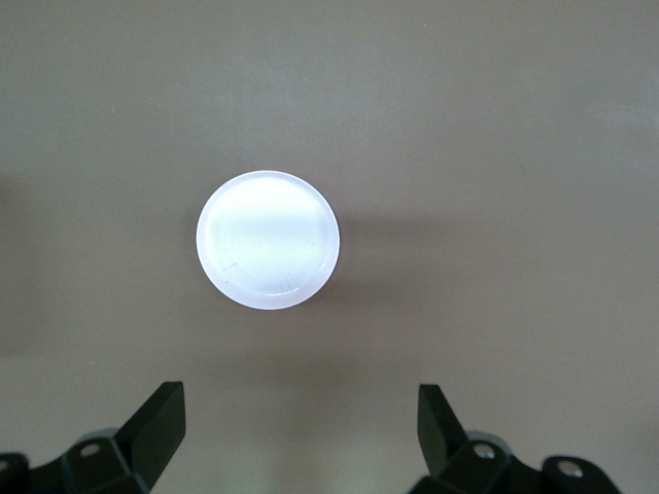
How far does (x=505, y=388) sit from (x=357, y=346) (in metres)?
0.238

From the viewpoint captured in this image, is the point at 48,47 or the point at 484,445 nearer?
the point at 484,445

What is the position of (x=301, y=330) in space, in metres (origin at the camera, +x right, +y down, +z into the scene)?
(-0.044, 0.117, 0.568)

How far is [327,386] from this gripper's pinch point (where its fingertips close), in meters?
0.450

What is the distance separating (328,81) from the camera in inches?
19.49

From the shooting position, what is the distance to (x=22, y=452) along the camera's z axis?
0.592 m

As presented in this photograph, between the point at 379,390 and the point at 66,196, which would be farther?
the point at 379,390

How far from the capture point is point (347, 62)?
1.611ft

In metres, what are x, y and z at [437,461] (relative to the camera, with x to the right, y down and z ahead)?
(0.033, 0.067, 0.125)

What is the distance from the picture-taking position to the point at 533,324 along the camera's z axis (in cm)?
58.2

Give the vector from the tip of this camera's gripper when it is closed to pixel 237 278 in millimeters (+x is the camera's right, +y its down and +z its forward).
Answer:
(-118, -19, 379)

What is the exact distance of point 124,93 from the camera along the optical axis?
1.600ft

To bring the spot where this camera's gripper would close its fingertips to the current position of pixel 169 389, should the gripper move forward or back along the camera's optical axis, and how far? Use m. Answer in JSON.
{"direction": "back", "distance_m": 0.023}

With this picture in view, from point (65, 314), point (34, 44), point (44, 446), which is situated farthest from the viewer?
point (44, 446)

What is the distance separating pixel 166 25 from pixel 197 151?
0.494ft

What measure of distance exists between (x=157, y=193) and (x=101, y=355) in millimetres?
250

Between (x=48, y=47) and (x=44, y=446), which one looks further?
(x=44, y=446)

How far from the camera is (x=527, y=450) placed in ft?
2.063

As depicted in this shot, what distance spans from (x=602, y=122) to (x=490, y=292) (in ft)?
0.880

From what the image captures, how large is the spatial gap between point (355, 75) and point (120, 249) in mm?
382

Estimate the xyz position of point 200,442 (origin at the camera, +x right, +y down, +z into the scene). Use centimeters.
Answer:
(-20.1, 29.5, 60.2)

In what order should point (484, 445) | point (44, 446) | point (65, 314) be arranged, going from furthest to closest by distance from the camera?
point (44, 446) > point (65, 314) > point (484, 445)

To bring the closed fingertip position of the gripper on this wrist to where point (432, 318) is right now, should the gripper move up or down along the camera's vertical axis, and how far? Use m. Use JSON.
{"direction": "down", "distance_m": 0.041}

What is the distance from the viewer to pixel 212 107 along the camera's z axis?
0.496m

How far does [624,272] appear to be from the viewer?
0.569 m

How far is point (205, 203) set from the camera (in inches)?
20.56

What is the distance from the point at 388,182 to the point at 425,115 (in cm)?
9.6
